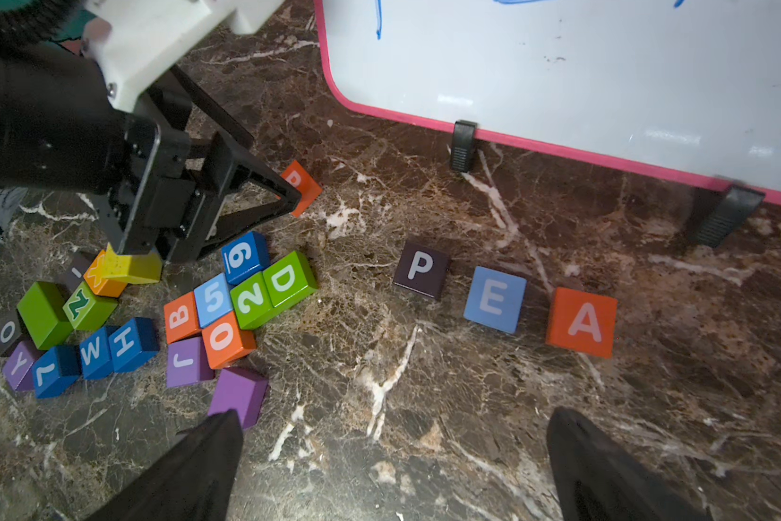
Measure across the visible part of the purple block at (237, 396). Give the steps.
True span ≈ 3.3 cm
Edges: (215, 390), (260, 404)
Apparent span = √((260 − 215)² + (404 − 390)²) = 47 px
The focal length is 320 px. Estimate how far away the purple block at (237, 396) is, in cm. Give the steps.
Distance = focal length × true span / apparent span = 320 × 3.3 / 47 = 22.5 cm
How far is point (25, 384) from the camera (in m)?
0.279
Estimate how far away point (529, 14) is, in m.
0.159
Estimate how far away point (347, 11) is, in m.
0.199
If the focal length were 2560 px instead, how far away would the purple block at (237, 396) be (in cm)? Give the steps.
Distance = focal length × true span / apparent span = 2560 × 3.3 / 47 = 179.7 cm
